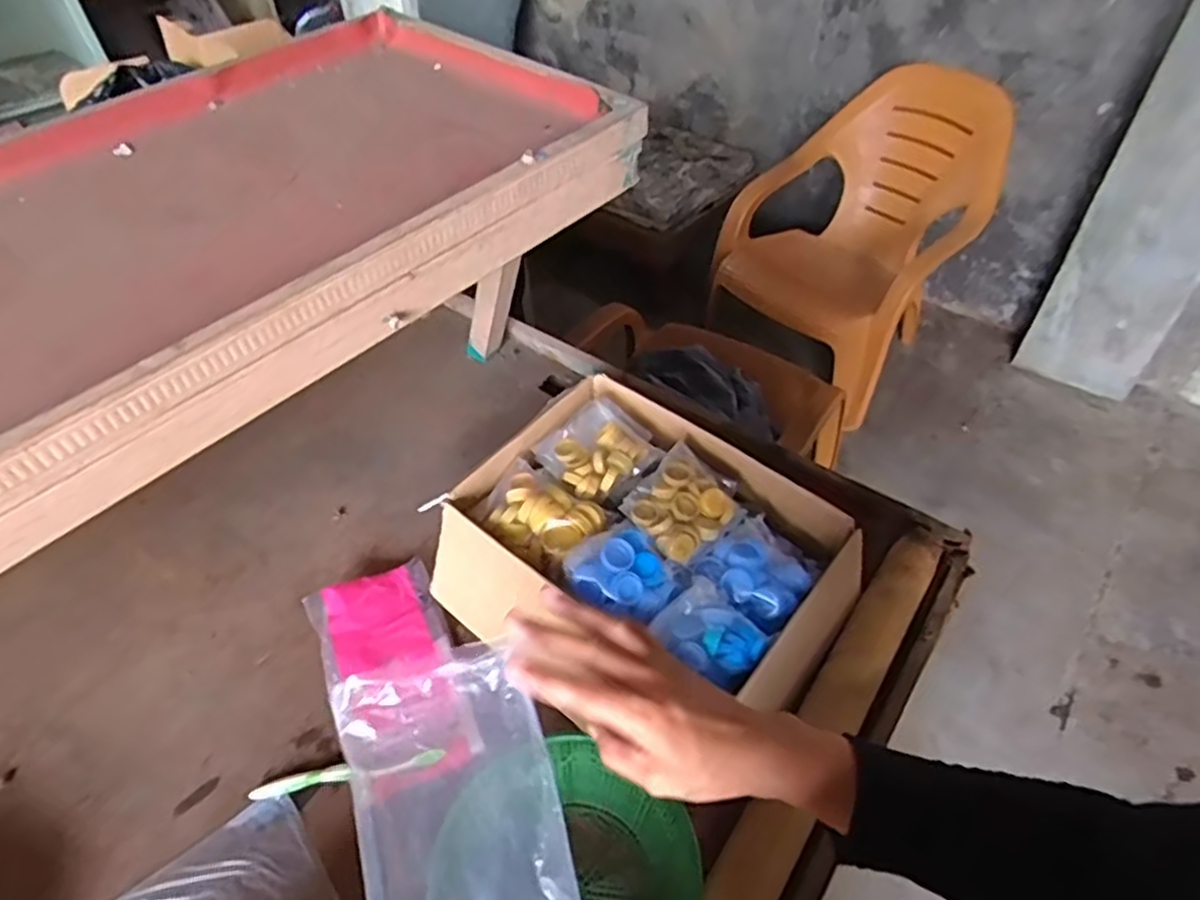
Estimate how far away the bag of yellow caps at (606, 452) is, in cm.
80.8
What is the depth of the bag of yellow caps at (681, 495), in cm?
75.2
